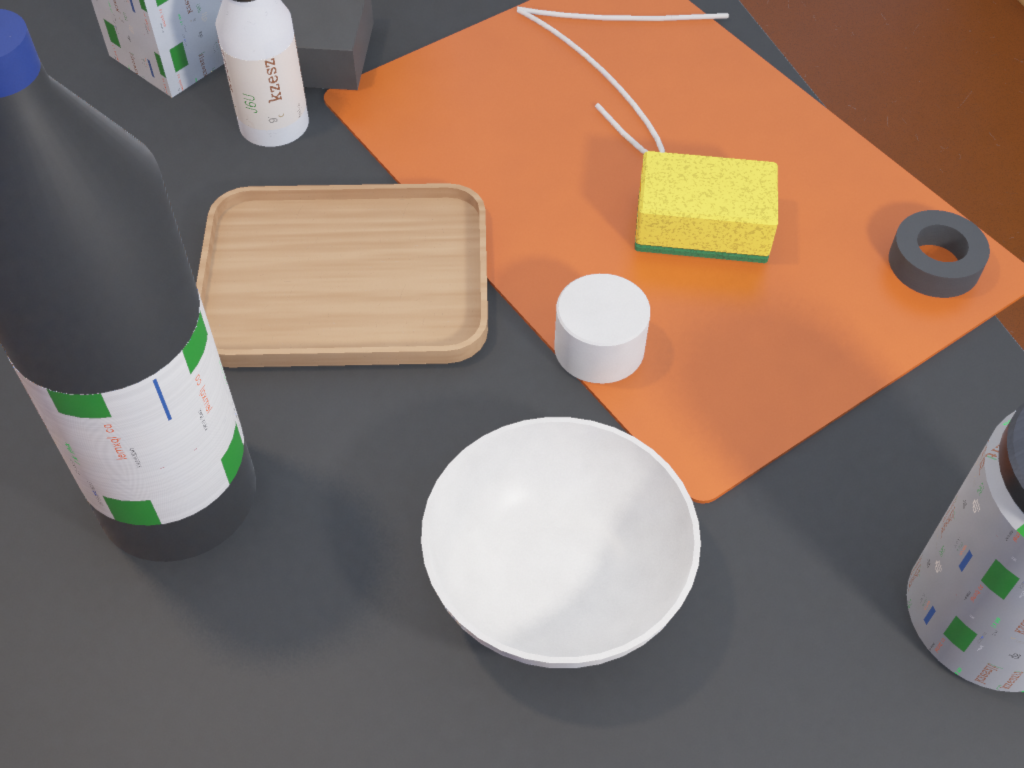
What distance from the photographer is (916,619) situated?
0.62 metres

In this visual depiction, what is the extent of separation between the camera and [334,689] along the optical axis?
1.993 ft

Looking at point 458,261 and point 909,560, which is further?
point 458,261

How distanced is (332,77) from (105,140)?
416mm

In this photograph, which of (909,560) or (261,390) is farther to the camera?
(261,390)

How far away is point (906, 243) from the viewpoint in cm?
75.9

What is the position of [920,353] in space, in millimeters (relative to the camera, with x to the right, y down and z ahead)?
(248, -19, 731)

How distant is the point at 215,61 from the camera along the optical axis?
0.88 meters

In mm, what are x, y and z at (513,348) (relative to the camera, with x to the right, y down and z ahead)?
(1, -22, 736)

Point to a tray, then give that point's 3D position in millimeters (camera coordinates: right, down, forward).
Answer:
(345, 275), at (-105, -69, 762)

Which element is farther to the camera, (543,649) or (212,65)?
(212,65)

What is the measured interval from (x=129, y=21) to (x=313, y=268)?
0.776 ft

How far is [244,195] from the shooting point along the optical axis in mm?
795

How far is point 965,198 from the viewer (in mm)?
2016

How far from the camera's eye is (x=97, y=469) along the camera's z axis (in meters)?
0.58

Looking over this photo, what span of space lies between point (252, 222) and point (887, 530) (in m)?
0.44

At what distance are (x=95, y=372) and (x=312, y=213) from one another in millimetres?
304

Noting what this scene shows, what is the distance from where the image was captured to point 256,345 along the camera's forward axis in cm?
72.8
